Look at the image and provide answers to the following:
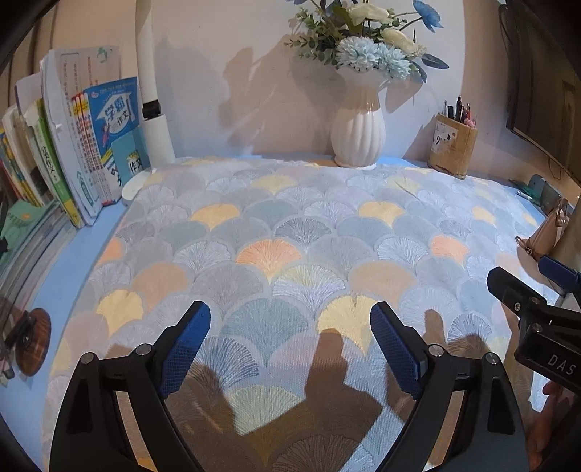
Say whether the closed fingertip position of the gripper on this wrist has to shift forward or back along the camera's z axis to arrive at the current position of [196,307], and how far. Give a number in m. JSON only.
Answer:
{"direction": "back", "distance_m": 0.030}

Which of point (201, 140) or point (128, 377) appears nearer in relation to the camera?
point (128, 377)

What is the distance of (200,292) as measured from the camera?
0.163 meters

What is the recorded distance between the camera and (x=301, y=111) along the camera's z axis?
351 millimetres

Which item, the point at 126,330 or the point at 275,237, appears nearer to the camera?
the point at 126,330

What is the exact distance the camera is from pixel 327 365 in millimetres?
121

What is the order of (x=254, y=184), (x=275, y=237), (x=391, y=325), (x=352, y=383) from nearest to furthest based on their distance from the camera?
(x=391, y=325)
(x=352, y=383)
(x=275, y=237)
(x=254, y=184)

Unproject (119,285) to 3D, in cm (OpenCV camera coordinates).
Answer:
(-15.5, 4.0, 16.0)

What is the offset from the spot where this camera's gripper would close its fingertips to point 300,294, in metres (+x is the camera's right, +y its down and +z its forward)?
(0.010, 0.004, 0.032)

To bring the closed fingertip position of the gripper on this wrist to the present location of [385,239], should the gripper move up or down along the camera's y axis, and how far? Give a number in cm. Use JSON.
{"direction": "up", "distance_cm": 3.8}

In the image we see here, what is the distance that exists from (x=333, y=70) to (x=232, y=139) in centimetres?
22.6

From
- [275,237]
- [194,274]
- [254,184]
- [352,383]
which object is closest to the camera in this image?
[352,383]

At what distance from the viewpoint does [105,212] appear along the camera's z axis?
0.911ft

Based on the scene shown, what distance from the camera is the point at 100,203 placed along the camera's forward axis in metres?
0.279

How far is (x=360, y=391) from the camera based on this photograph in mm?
107

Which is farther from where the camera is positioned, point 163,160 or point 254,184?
point 163,160

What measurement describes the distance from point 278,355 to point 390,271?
0.115 metres

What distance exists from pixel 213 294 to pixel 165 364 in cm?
10.1

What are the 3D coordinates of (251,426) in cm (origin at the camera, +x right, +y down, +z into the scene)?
(-2.0, 10.2, 9.2)

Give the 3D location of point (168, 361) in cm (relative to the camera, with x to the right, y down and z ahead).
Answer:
(-4.3, 4.3, 6.5)

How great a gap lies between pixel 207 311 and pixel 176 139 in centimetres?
39.3

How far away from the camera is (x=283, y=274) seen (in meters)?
0.177

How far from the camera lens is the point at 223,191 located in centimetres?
27.6

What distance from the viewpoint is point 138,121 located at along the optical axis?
0.318m

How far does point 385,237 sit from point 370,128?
0.178m

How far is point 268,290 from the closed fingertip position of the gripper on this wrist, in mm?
38

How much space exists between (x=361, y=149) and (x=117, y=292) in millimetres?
353
